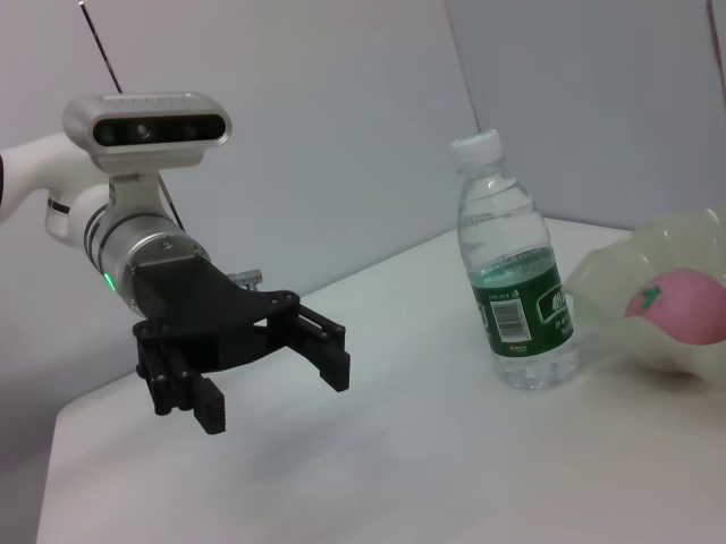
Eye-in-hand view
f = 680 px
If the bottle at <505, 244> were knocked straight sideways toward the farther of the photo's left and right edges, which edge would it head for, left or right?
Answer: left
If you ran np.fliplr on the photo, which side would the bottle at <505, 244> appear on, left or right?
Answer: left
